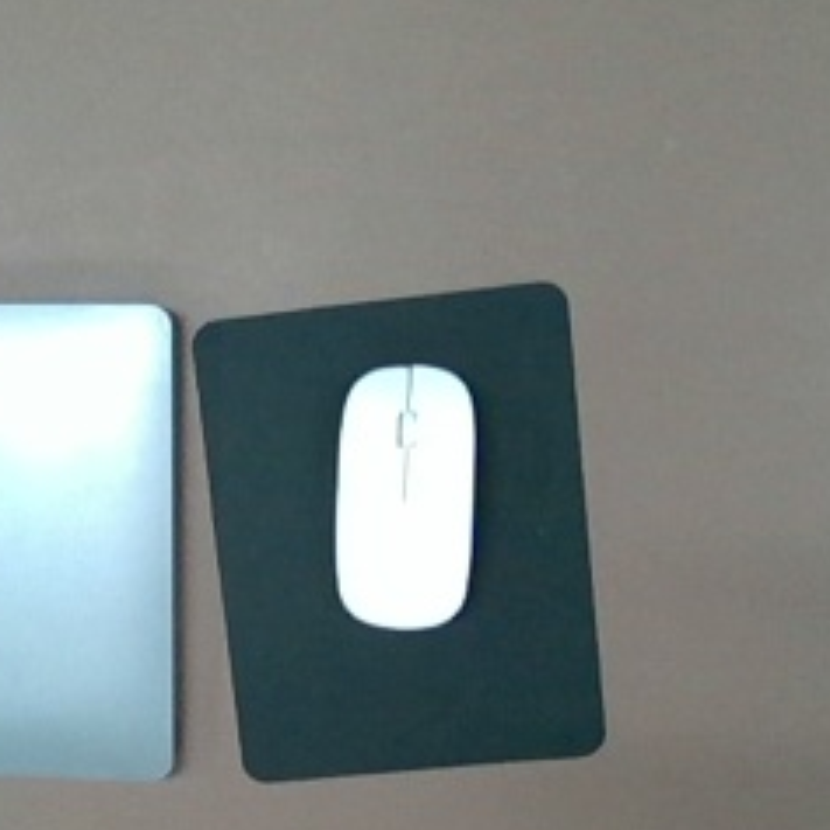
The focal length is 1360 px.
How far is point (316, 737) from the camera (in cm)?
61.6
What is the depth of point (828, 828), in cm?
60.4
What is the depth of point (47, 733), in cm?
61.7
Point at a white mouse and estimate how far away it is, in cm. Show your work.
Location: (404, 425)
Edge pixels: (406, 365), (406, 628)
Span in pixels = 628 − 365 = 263 px
Actual span ≈ 11.3 cm
Depth = focal length × actual span ÷ span in pixels = 1360 × 11.3 ÷ 263 = 58.4 cm
